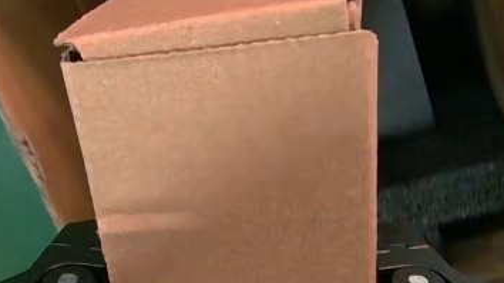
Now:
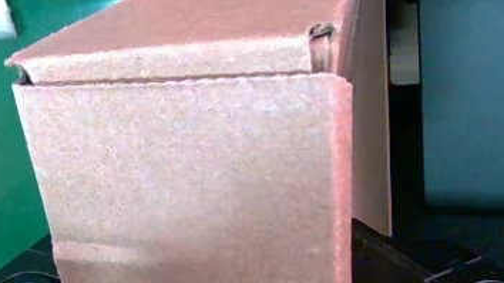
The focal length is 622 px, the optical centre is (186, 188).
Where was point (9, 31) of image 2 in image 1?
out of view
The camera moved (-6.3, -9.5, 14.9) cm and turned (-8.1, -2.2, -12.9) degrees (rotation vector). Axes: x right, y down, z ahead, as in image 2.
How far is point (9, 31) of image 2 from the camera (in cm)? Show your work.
In image 1: out of view, so can't triangulate
Depth ≈ 119.5 cm
